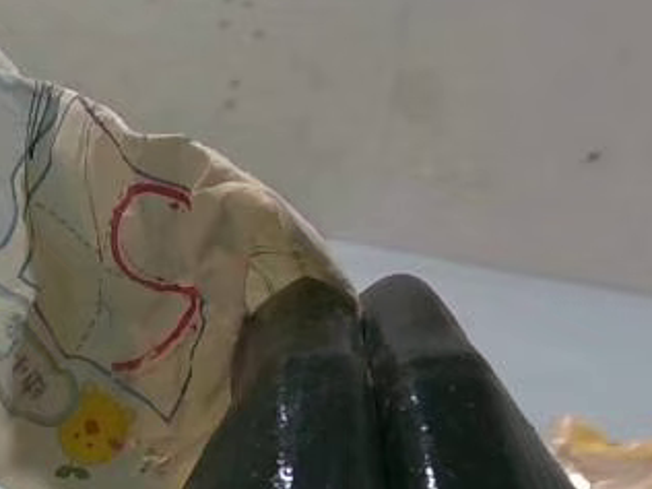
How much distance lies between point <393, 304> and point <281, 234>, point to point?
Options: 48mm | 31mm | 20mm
20mm

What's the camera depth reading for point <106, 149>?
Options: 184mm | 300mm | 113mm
113mm

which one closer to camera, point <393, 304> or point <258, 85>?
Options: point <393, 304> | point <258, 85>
point <393, 304>

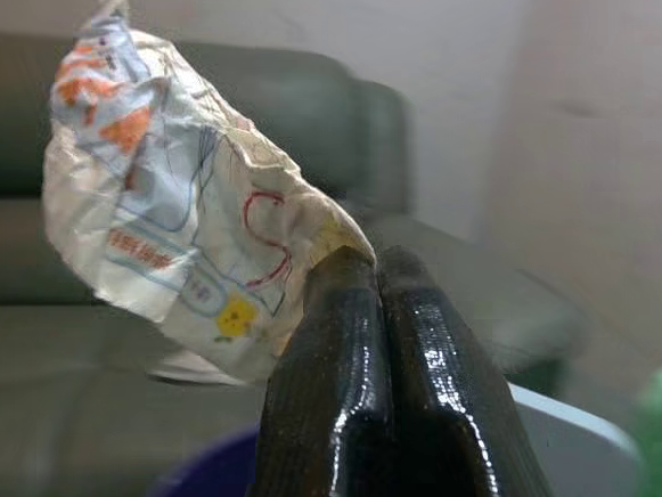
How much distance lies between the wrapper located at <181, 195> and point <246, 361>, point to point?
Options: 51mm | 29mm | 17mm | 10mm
51mm

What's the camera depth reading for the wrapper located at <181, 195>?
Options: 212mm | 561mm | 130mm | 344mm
130mm

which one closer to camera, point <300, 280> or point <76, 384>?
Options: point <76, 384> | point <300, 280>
point <300, 280>

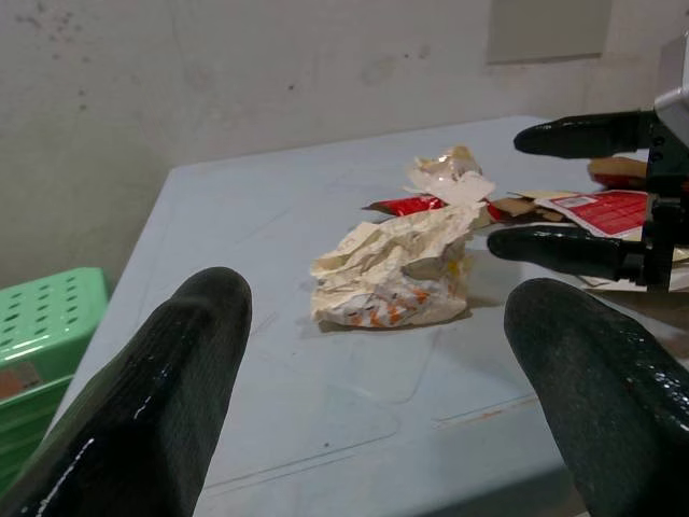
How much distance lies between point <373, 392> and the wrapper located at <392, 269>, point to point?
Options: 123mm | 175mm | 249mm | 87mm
87mm

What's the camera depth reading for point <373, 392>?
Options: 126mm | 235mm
235mm

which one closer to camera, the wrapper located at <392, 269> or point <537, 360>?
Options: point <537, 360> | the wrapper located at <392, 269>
point <537, 360>

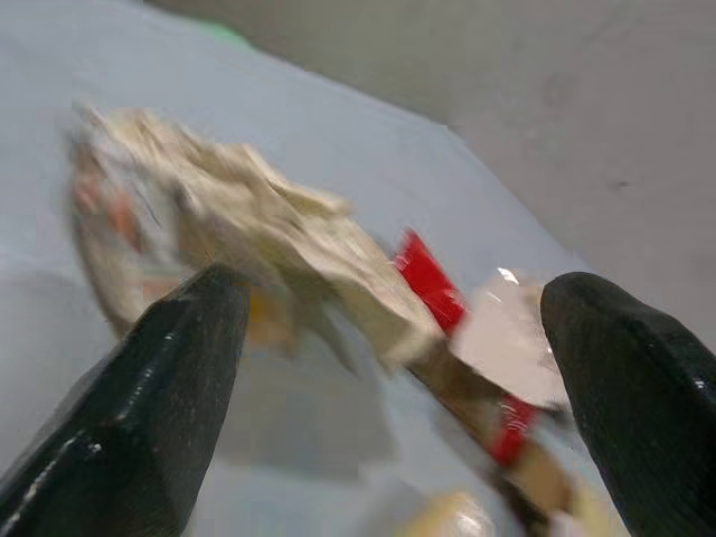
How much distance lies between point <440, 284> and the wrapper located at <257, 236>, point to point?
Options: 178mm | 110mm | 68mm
110mm

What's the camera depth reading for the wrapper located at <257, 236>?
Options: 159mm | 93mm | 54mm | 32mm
159mm

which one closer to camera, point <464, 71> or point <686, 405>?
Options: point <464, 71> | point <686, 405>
point <686, 405>

